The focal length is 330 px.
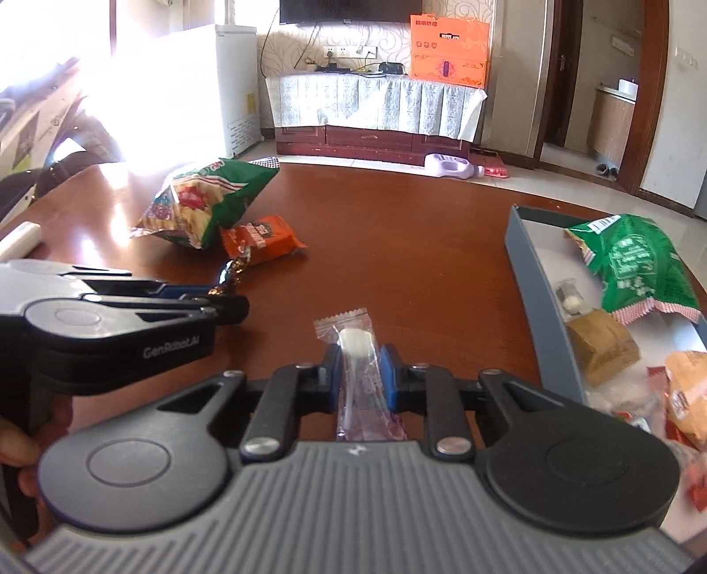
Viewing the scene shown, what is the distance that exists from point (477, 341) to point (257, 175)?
0.237 m

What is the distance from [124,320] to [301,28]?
93.29 inches

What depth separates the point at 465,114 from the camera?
1.572m

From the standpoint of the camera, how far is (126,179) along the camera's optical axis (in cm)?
46.2

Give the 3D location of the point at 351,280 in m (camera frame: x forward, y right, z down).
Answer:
(0.262, -0.007, 0.008)

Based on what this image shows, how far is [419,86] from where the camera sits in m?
1.532

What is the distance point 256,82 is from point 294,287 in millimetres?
2223

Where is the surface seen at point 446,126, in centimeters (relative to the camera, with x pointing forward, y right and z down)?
(164.8, 47.5, -79.7)

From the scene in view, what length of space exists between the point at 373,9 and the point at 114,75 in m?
1.754

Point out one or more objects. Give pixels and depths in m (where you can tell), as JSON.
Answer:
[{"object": "worktop", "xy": [398, 247], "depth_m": 0.300}, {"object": "clear-wrapped lollipop", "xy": [355, 342]}]

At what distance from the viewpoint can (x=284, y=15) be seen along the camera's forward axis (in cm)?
163.6

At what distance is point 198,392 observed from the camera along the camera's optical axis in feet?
0.235

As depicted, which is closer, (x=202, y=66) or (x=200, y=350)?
(x=200, y=350)

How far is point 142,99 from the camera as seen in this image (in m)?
1.543

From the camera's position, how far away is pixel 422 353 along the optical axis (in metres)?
0.204

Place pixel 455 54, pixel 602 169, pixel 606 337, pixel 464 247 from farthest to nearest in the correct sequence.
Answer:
pixel 602 169
pixel 455 54
pixel 464 247
pixel 606 337

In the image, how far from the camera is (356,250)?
11.61 inches

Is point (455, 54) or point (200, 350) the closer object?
point (200, 350)
